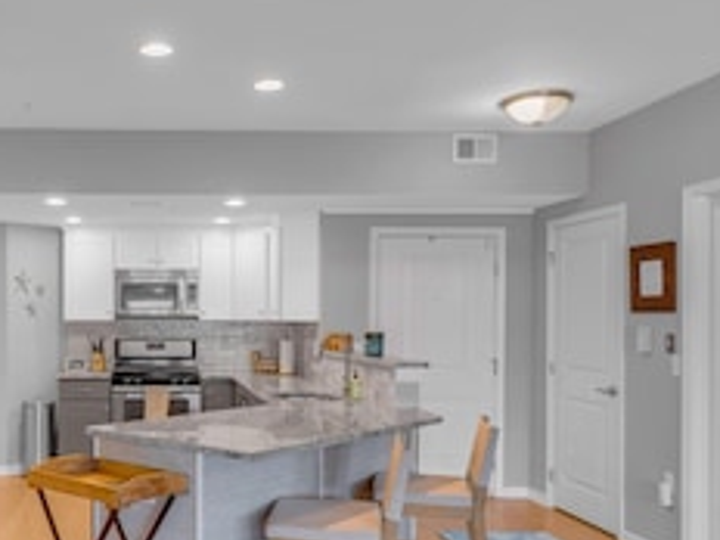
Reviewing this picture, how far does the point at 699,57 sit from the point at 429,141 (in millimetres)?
1717

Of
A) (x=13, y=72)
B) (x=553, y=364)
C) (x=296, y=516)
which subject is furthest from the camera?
(x=553, y=364)

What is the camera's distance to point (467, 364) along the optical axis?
6.76 m

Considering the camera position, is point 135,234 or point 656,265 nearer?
point 656,265

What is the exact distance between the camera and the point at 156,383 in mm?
6760

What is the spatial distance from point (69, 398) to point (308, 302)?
2.19 m

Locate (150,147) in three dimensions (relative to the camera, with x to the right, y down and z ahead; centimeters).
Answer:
(-141, -82, 540)

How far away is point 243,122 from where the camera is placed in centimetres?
533

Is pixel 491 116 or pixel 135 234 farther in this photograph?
pixel 135 234

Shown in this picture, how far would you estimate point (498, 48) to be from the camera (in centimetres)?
419

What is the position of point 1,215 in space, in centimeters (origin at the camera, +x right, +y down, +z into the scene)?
(-282, -44, 611)

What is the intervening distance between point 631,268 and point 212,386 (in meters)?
3.22

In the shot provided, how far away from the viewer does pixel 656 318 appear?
211 inches

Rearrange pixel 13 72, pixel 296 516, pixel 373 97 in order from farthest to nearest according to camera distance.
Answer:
1. pixel 373 97
2. pixel 13 72
3. pixel 296 516

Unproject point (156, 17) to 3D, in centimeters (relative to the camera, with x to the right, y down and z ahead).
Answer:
(-86, -105, 342)

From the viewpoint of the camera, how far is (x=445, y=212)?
6.76 m

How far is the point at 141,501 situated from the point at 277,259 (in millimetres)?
3794

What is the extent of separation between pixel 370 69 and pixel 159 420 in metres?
2.05

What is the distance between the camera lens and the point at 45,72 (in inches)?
159

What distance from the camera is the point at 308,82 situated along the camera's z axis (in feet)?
14.9

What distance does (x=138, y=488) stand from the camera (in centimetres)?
283

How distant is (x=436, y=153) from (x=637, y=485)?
239 centimetres

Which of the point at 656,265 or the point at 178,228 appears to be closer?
the point at 656,265
